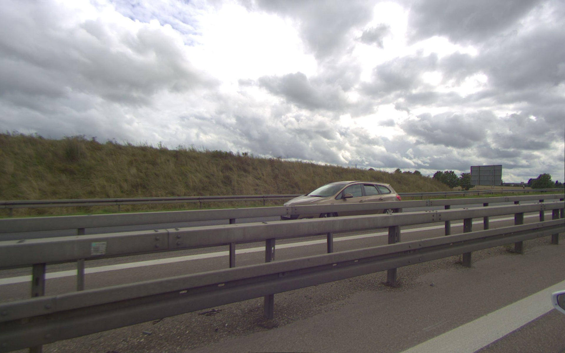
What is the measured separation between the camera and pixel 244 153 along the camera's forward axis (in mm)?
35303

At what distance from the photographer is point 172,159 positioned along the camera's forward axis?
2748 cm

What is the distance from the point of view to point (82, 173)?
71.8ft

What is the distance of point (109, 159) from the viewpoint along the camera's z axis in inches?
973

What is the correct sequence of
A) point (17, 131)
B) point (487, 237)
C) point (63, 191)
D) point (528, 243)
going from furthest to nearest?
point (17, 131) → point (63, 191) → point (528, 243) → point (487, 237)

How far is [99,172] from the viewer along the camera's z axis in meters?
22.7

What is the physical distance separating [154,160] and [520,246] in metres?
27.0

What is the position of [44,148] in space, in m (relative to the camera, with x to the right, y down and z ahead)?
(-18.91, -2.24, 22.79)

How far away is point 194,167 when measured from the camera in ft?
92.8

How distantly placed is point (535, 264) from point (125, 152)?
28484 mm

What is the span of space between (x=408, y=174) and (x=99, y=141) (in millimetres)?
46607

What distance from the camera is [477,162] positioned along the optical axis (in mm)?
43047

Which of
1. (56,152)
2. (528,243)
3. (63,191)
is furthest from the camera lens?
(56,152)

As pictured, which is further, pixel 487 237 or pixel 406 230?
pixel 406 230

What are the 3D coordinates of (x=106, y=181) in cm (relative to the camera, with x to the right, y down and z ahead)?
(-1369, 17, 2220)

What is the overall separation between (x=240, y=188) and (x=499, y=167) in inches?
1445

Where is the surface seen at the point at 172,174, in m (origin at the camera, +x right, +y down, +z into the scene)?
(-10.03, -0.34, 25.87)

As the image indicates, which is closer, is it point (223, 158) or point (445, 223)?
point (445, 223)

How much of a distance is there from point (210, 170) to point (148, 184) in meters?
6.62

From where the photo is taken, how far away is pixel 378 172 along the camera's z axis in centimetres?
4647

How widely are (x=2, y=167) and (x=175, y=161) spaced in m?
12.0

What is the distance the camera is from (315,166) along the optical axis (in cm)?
3880

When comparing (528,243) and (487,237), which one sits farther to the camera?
(528,243)
